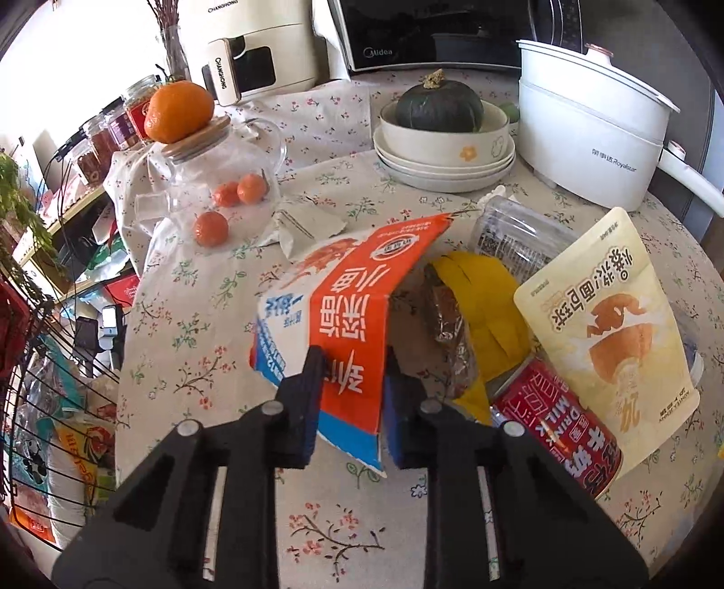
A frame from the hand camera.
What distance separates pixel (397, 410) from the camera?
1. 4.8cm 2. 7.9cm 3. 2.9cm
2
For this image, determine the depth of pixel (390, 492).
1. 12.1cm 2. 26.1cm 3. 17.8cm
1
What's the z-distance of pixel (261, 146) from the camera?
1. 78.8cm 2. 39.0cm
2
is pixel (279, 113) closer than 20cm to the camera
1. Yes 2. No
2
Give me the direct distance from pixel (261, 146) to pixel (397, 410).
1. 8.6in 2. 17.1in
2
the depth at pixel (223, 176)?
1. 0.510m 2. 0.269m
2
